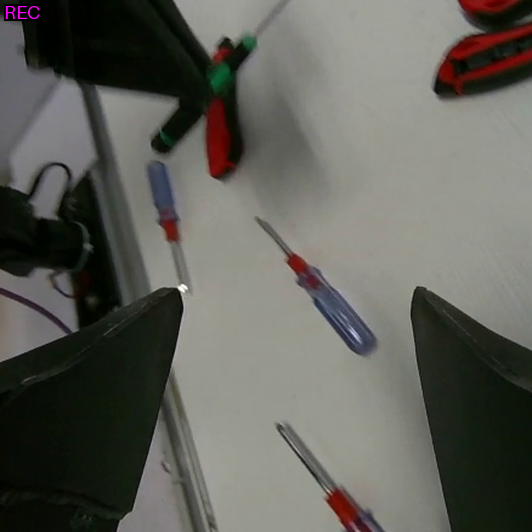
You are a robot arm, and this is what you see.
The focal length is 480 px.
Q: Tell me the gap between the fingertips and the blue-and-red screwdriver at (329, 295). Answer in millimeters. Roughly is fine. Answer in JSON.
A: {"result_mm": 226}
